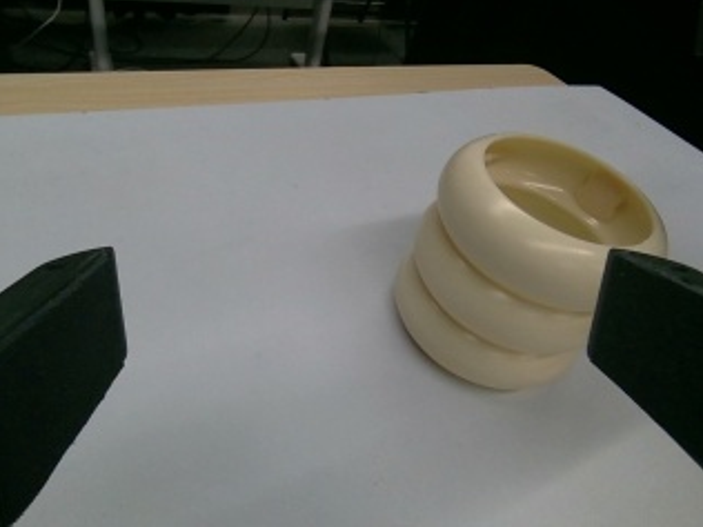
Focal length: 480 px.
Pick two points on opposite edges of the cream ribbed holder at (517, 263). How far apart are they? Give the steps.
Real size: about 13.0 cm
Opposite edges: (430, 357), (598, 158)
Size in pixels = sqrt((598 - 430)^2 + (357 - 158)^2) = 260 px
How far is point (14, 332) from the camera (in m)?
0.062
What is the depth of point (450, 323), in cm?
23.0
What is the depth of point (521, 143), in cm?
24.1
